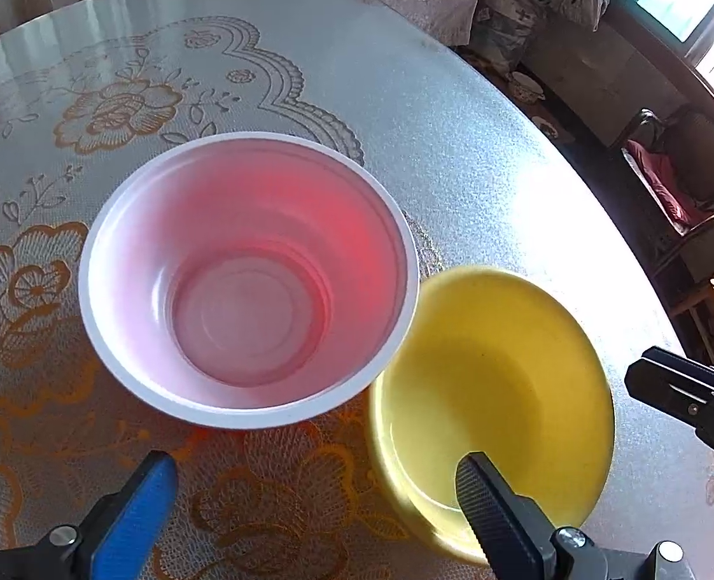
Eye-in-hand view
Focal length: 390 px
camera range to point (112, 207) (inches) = 4.7
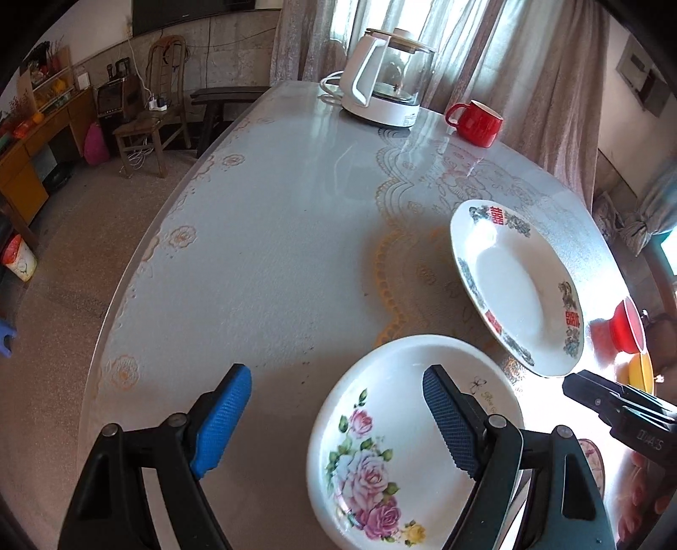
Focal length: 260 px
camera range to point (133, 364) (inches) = 5.3
